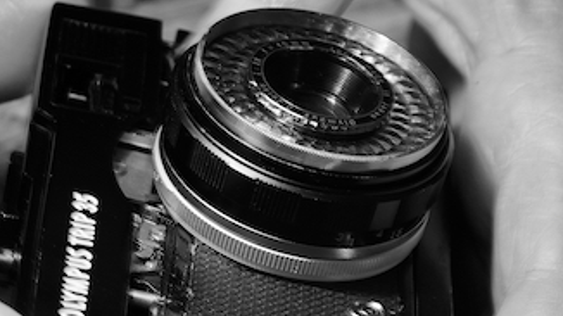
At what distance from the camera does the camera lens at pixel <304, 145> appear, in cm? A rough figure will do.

It's 32 cm away.

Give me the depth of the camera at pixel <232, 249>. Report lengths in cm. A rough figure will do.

Estimated at 33 cm.

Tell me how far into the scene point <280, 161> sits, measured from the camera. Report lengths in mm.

Point <280, 161> sits about 321 mm away.

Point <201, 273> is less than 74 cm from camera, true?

Yep

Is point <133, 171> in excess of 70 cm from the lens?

Nope

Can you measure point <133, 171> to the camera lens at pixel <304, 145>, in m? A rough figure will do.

Roughly 0.04 m in a straight line.

